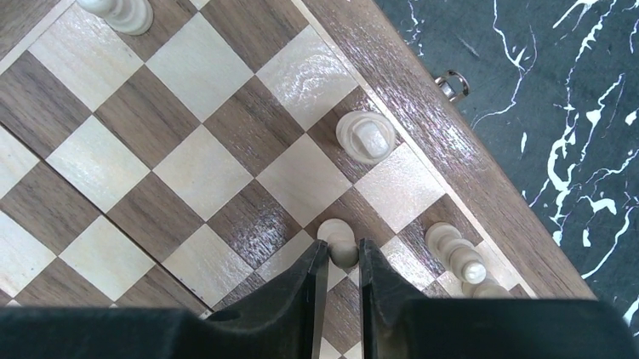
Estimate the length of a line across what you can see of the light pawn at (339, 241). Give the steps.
Actual size ≈ 2.4 cm
Edge pixels: (326, 219), (354, 266)
Size in pixels = √((354 − 326)² + (266 − 219)²) = 55 px
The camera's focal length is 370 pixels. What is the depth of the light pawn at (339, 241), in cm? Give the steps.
Depth = focal length × actual size ÷ size in pixels = 370 × 2.4 ÷ 55 = 16.1 cm
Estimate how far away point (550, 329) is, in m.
0.033
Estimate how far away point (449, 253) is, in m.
0.146
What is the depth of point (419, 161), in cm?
16.3
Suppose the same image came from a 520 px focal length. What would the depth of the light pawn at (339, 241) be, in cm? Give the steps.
Depth = focal length × actual size ÷ size in pixels = 520 × 2.4 ÷ 55 = 22.7 cm
